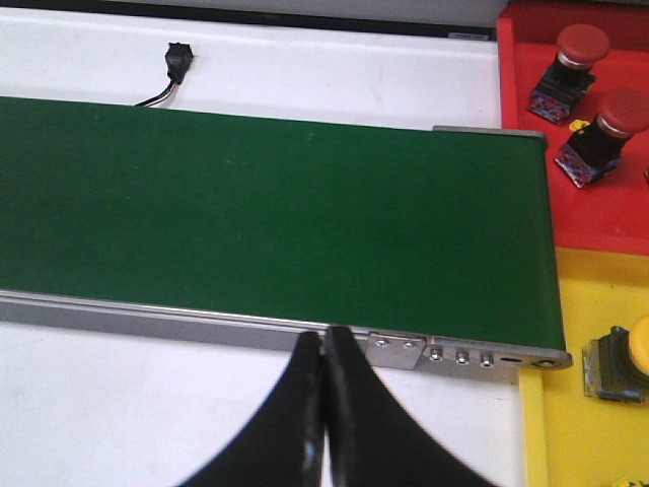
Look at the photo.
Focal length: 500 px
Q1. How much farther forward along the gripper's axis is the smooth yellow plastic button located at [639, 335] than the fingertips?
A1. Around 0.142 m to go.

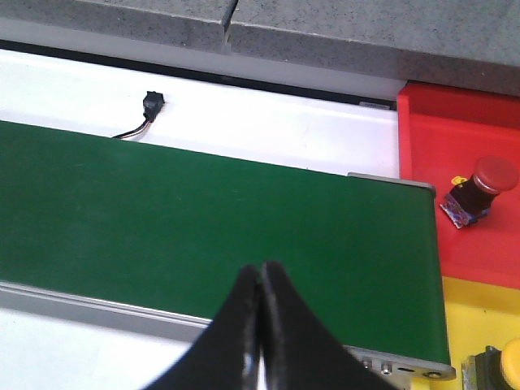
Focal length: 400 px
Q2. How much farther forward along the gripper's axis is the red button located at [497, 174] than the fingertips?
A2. Around 0.246 m to go.

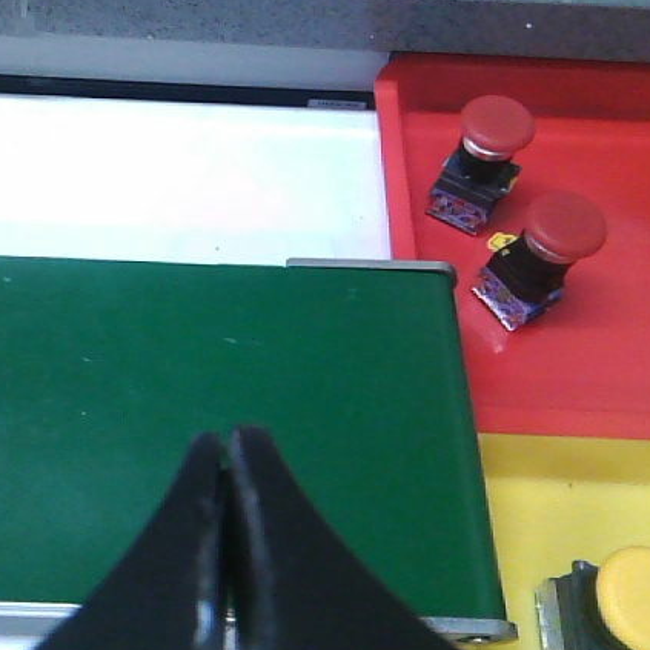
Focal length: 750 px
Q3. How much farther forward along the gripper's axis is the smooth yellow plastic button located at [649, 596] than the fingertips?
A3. Around 0.115 m to go.

